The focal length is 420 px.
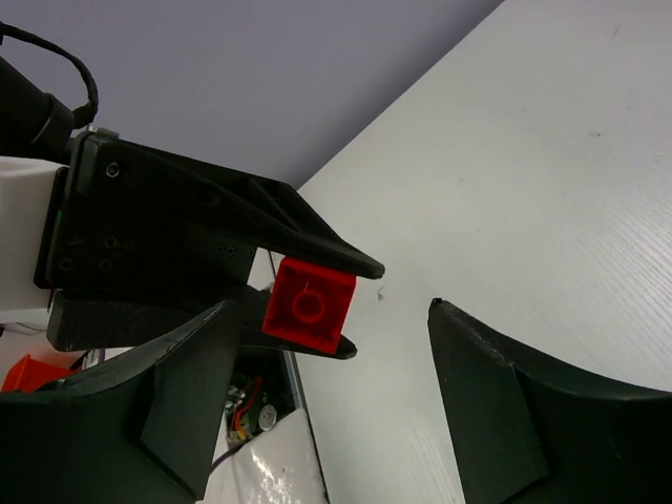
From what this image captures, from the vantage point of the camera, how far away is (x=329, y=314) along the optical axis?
17.1 centimetres

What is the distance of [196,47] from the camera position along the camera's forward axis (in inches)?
21.34

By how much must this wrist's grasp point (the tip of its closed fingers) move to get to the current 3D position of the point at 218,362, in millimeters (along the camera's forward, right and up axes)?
(-25, -34, -13)

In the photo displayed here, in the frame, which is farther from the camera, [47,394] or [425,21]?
[425,21]

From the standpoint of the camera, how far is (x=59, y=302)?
0.504ft

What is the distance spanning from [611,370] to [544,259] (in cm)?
10.8

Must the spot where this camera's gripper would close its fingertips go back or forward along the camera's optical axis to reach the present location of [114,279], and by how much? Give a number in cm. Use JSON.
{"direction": "forward", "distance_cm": 2.1}

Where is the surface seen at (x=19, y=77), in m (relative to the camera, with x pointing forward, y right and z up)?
(0.187, -0.143, 0.079)

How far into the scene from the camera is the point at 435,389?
38.6cm

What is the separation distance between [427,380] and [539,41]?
424mm

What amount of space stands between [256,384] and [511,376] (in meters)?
0.483

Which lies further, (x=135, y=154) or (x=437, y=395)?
(x=437, y=395)

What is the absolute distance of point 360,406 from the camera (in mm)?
429

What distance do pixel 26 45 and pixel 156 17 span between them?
0.514 ft

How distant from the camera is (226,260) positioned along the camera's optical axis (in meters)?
0.213

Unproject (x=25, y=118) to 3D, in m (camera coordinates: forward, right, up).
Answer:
(0.185, -0.139, 0.060)

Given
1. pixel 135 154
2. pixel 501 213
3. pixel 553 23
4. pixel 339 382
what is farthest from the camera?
pixel 553 23

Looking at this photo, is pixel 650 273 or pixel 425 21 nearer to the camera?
pixel 650 273

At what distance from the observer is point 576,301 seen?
341 mm

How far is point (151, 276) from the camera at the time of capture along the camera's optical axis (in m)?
0.182

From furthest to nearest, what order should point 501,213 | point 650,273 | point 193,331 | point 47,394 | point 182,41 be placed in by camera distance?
point 182,41 > point 501,213 > point 650,273 > point 193,331 > point 47,394

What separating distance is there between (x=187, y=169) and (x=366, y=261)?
0.081m

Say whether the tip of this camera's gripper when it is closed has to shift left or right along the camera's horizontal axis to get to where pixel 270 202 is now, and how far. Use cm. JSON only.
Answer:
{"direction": "left", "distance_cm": 2.8}

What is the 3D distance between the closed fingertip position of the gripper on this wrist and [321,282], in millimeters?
23

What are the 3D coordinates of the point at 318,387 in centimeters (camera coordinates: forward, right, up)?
(47.6, -1.6, -15.8)

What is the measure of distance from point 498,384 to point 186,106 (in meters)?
0.608

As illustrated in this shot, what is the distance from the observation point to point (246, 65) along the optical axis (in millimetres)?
574
